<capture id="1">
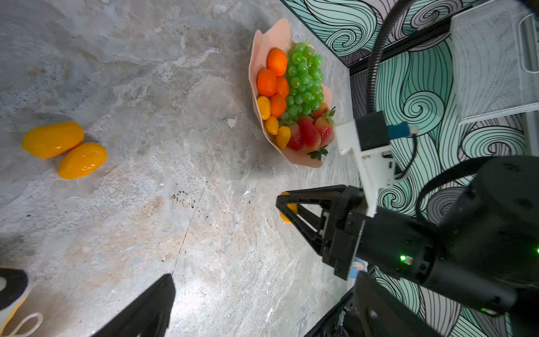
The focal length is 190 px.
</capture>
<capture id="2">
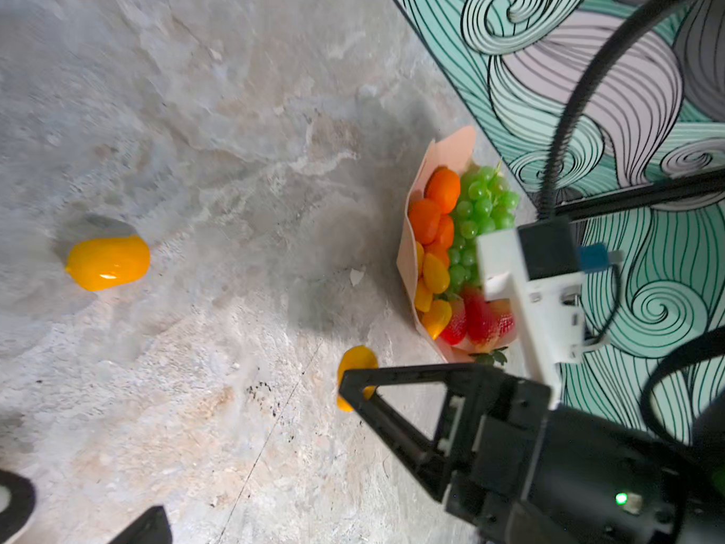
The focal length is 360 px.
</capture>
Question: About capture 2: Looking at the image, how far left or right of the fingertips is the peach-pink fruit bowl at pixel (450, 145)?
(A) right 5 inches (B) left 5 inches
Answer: (A) right 5 inches

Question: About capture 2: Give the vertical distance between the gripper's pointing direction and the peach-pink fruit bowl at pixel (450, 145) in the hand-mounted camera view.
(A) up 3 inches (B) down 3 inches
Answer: (A) up 3 inches

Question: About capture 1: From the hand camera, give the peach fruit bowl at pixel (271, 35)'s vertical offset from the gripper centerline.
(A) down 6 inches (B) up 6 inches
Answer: (B) up 6 inches

